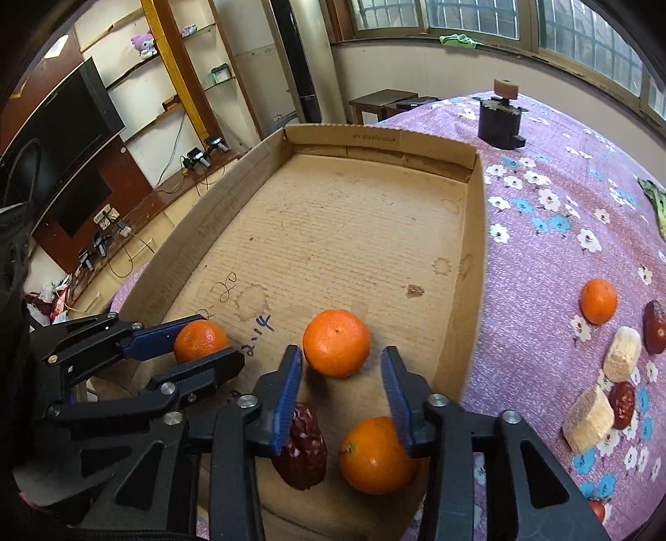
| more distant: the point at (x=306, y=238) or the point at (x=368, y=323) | point at (x=306, y=238) |
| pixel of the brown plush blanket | not in view |
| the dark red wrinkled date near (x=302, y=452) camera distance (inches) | 3.6 |
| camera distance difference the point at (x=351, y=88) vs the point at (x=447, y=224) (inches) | 52.9 |
